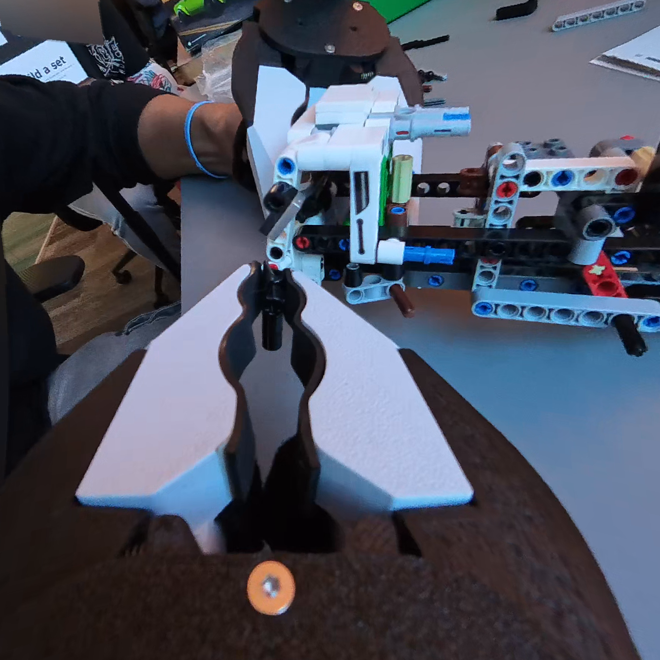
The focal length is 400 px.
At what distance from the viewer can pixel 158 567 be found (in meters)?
0.050

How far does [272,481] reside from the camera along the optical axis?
0.575 ft

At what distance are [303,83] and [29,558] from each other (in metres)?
0.234

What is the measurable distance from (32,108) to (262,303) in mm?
373

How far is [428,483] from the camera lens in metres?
0.070

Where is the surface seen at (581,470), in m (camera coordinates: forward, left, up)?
(0.148, -0.082, -0.047)

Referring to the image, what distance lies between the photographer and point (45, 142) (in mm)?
335

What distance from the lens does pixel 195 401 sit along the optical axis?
7.8 cm

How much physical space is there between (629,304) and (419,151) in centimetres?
11.3

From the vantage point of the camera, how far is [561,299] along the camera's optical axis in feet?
0.457

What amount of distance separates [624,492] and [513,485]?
0.097 m

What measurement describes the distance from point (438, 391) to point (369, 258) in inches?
2.45

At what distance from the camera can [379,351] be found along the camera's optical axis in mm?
97

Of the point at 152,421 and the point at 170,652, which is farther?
the point at 152,421

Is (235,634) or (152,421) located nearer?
(235,634)

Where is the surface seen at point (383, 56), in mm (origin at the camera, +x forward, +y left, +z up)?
(217, -27, 149)

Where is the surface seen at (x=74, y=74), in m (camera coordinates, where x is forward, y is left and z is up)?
(0.574, 0.414, 0.413)

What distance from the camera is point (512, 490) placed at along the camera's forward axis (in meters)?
0.070

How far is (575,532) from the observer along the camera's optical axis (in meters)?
0.066

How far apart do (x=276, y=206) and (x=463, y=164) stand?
0.618 ft

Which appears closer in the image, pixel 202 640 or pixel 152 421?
pixel 202 640
